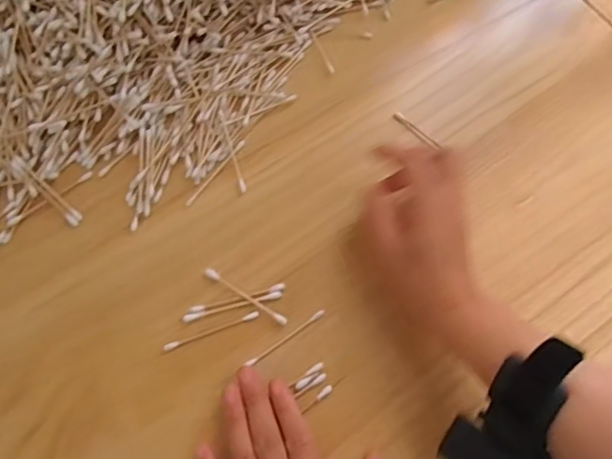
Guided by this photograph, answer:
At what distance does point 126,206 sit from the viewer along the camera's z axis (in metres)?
0.431

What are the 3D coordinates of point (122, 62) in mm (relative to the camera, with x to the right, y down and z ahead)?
(-150, -137, 435)

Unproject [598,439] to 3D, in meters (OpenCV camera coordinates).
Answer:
(0.162, 0.115, 0.318)

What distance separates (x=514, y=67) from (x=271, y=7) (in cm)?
22.6

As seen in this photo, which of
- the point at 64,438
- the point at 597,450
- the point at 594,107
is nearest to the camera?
the point at 597,450

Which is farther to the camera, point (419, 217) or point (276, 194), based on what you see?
point (276, 194)

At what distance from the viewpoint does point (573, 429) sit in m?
0.325

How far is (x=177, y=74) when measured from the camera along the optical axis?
0.451 meters

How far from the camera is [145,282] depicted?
1.357ft

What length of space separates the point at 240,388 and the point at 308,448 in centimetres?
5.9

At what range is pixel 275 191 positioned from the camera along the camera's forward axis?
0.443 meters

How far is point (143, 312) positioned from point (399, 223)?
19.6 centimetres

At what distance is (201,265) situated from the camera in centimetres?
41.7

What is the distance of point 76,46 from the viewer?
1.380 feet

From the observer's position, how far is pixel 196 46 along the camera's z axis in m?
0.468

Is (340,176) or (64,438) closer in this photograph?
(64,438)

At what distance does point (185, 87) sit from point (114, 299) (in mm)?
183

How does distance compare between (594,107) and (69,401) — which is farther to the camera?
(594,107)

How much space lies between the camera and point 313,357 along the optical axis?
40.5 cm

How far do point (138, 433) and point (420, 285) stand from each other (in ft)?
0.712

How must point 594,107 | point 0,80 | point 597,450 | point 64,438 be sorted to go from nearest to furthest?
point 597,450
point 64,438
point 0,80
point 594,107

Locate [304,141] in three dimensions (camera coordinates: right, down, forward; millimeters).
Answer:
(-2, -75, 454)

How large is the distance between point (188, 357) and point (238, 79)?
0.231 meters
